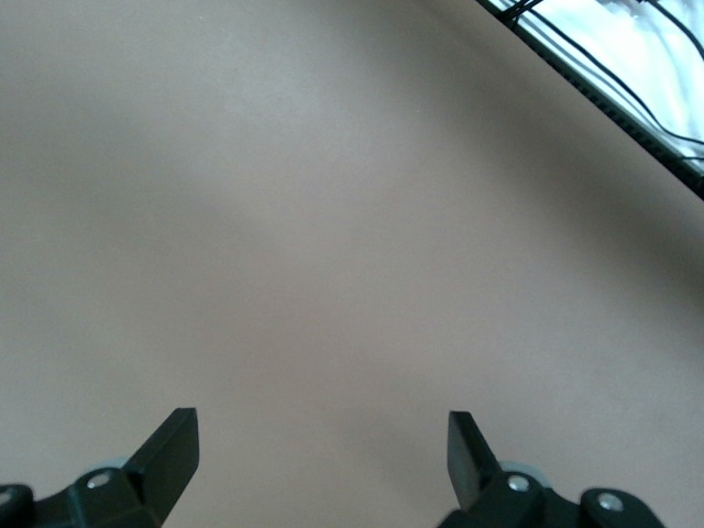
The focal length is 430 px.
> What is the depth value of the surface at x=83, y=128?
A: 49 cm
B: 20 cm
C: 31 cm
A
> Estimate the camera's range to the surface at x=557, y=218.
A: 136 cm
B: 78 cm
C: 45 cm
C
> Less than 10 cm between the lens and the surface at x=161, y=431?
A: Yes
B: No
B
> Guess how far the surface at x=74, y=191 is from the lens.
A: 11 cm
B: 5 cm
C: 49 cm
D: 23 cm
C
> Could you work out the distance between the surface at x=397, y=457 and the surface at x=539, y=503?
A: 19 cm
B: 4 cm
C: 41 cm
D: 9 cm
C
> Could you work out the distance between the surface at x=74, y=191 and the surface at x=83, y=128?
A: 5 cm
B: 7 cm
B
